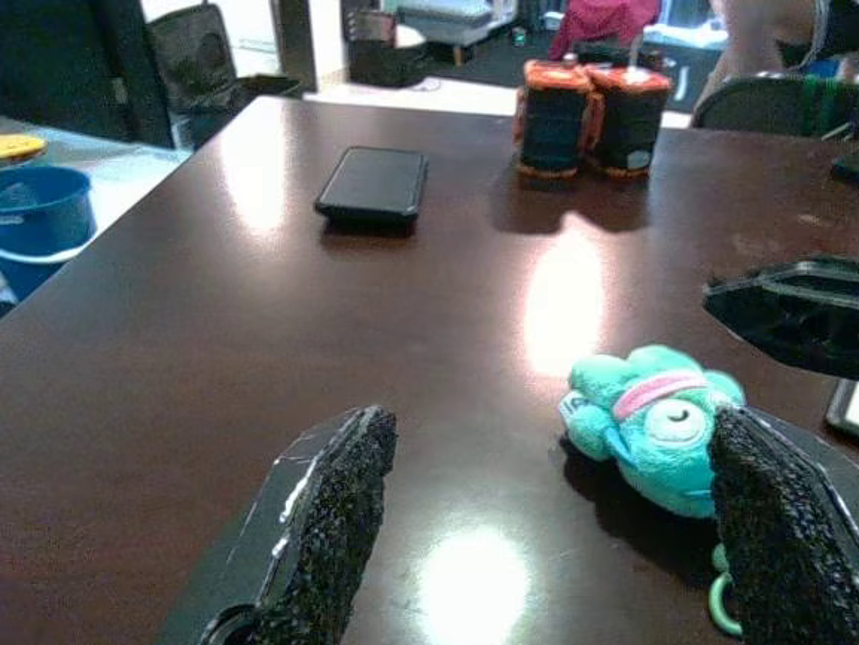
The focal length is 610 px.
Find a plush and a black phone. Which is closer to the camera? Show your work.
Plush: at (640, 410), depth: about 23.7 cm
Black phone: at (375, 185), depth: about 46.5 cm
Compare the depths: 23.7 < 46.5
Closer to the camera: plush
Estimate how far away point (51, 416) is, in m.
0.26
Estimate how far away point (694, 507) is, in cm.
22.2
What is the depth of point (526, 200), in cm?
49.9
